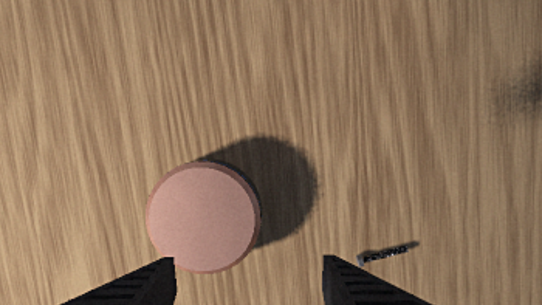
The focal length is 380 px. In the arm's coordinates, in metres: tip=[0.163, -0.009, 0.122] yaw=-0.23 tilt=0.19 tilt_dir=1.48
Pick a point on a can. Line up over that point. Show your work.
Can: pixel (205, 215)
Going straight down, the gripper lands at: (262, 209)
Gap right in the picture ≈ -0.040 m
Gap up in the picture ≈ 0.002 m
Picture right, in the arm's axes = (cos(yaw), sin(yaw)) = (cos(-0.23), sin(-0.23)) = (0.974, -0.228)
Picture up, in the arm's axes = (-sin(yaw), cos(yaw)) = (0.228, 0.974)
Move = gap right × picture right + gap up × picture up = -0.040 × (0.974, -0.228) + 0.002 × (0.228, 0.974) = (-0.039, 0.011) m
Target = tip + move = (0.163, -0.009) + (-0.039, 0.011) = (0.124, 0.002) m
Length of the move = √((-0.039)² + 0.011²) = 0.041 m
Lined up already (within 0.02 m)? 0.041 ≥ 0.02, so no
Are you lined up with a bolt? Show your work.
Bolt: pixel (380, 256)
Going straight down, the gripper lands at: (262, 209)
Gap right in the picture ≈ 0.093 m
Gap up in the picture ≈ -0.039 m
Picture right, in the arm's axes = (cos(yaw), sin(yaw)) = (cos(-0.23), sin(-0.23)) = (0.974, -0.228)
Picture up, in the arm's axes = (-sin(yaw), cos(yaw)) = (0.228, 0.974)
Move = gap right × picture right + gap up × picture up = 0.093 × (0.974, -0.228) + (-0.039) × (0.228, 0.974) = (0.082, -0.059) m
Target = tip + move = (0.163, -0.009) + (0.082, -0.059) = (0.245, -0.068) m
Length of the move = √(0.082² + (-0.059)²) = 0.101 m
Lined up (within 0.02 m)? 0.101 ≥ 0.02, so no
